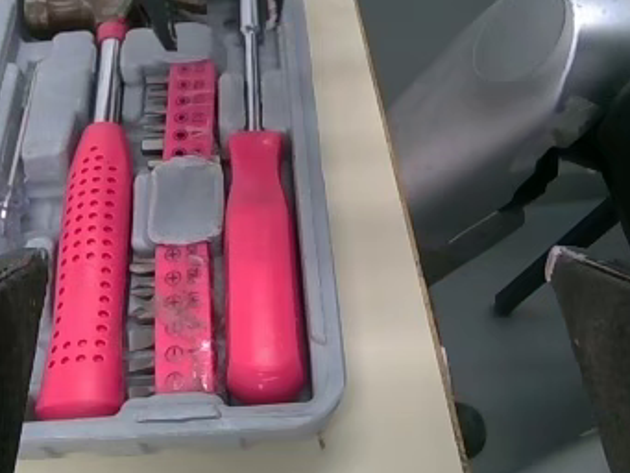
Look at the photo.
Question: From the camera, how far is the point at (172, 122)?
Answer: It's 23.8 cm away.

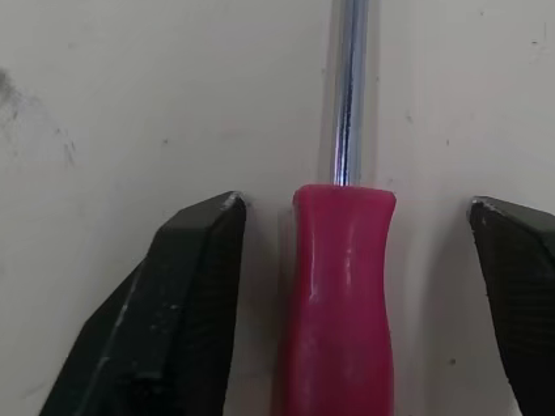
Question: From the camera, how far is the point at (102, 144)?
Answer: It's 10.6 cm away.

